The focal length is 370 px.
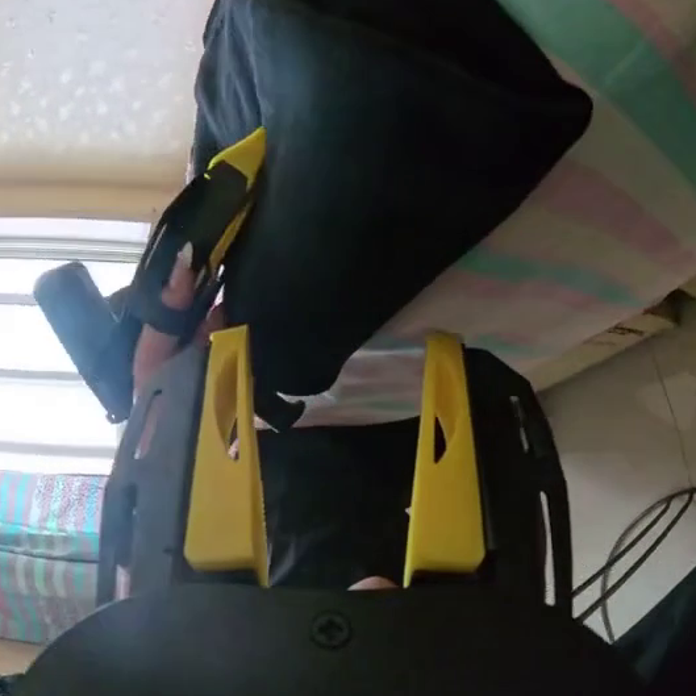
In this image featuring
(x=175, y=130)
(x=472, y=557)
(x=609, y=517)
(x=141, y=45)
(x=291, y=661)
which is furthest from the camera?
(x=175, y=130)

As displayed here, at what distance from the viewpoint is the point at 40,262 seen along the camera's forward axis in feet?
5.605

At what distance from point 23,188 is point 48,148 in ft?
1.108

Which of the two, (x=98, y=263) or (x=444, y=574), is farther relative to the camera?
(x=98, y=263)

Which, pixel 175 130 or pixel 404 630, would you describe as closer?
pixel 404 630

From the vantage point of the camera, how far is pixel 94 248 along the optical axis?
1.844 meters

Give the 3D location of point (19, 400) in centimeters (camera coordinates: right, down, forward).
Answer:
(-162.7, 26.7, 136.7)

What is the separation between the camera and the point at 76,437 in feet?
4.754

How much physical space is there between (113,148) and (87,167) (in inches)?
9.14

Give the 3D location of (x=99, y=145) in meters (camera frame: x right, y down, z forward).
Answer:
(-1.373, -1.131, 1.574)

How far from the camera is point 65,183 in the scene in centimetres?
170.3

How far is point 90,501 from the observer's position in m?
1.147

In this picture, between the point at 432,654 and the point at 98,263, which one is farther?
the point at 98,263

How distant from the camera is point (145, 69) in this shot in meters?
1.279

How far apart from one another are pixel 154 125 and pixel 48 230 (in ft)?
2.980

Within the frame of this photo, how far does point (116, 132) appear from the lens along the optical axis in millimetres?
1542

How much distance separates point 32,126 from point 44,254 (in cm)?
77.0

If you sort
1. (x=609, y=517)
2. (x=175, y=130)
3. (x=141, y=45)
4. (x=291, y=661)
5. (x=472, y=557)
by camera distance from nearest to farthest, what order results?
1. (x=291, y=661)
2. (x=472, y=557)
3. (x=609, y=517)
4. (x=141, y=45)
5. (x=175, y=130)

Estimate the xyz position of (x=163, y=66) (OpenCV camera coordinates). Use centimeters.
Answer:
(-85.5, -133.3, 129.7)

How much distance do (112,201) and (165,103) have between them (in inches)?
26.79

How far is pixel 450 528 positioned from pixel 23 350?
7.259ft

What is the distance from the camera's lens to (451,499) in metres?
0.069

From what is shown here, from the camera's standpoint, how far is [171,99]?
4.839ft
